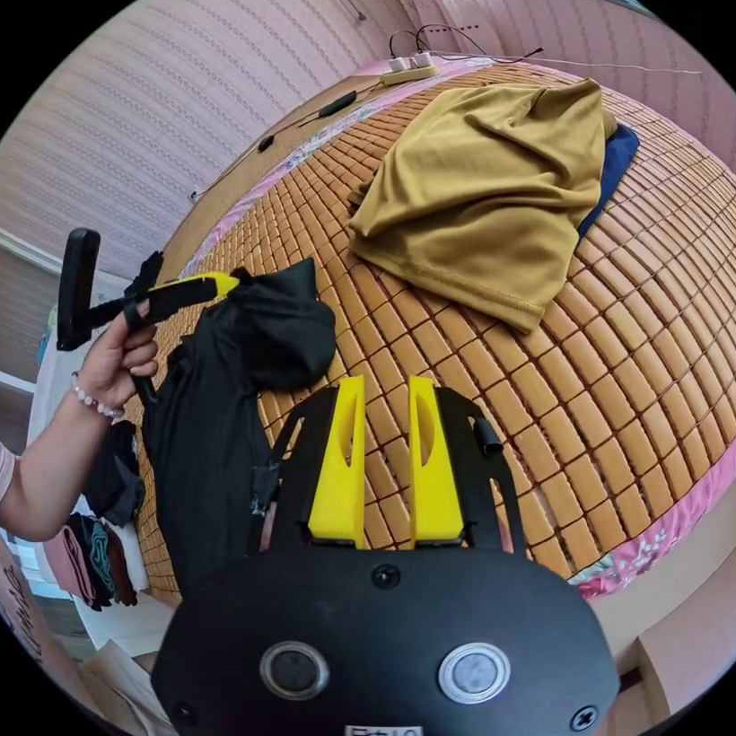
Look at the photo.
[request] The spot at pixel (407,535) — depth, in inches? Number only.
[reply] 6.7
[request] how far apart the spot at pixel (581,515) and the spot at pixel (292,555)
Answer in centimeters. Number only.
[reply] 18.7
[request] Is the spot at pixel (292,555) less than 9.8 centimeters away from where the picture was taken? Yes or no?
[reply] Yes.
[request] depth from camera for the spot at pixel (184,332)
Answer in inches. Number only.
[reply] 20.3
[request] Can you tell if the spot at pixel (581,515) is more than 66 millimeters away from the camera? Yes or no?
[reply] Yes.
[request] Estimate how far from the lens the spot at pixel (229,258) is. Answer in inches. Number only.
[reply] 19.2
